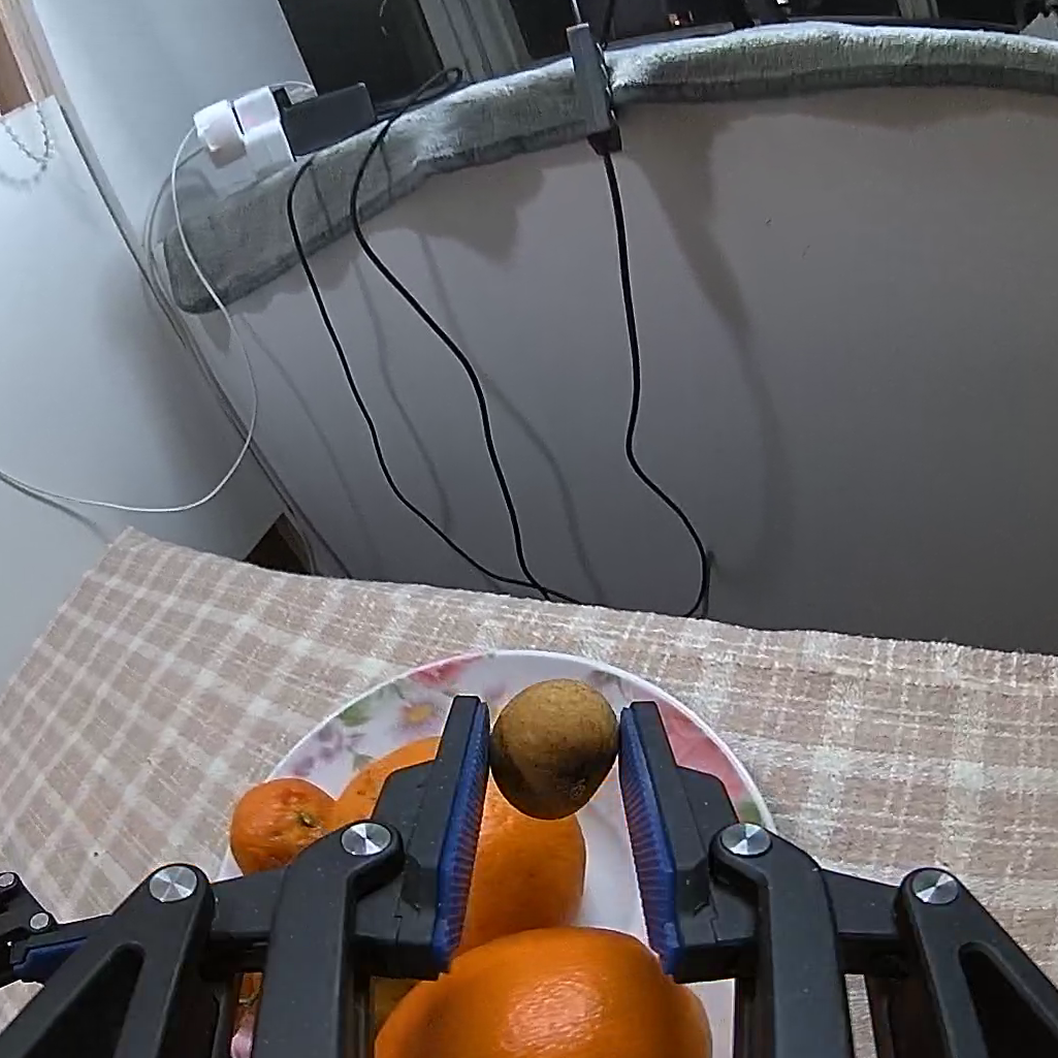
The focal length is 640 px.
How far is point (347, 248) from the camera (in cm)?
37.2
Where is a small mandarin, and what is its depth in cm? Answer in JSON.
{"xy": [280, 823], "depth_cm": 16.2}
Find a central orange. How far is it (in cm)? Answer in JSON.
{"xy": [522, 862], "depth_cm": 13.7}
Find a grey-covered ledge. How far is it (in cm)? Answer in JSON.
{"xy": [853, 52], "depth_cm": 18.1}
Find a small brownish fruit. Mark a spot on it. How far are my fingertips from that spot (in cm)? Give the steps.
Where the fingertips would meet: pixel (552, 734), depth: about 12.9 cm
Small brownish fruit: pixel (553, 748), depth: about 11.1 cm
Forward = object depth - fingertip depth = 11.1 - 12.9 = -1.8 cm
Right of the fingertips: about 0.0 cm
Down from the fingertips: about -0.2 cm
Straight-line distance = sqrt(forward^2 + right^2 + down^2) = sqrt((-1.8)^2 + 0.0^2 + (-0.2)^2) = 1.8 cm
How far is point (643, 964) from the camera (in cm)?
10.0
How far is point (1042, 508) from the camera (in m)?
0.301
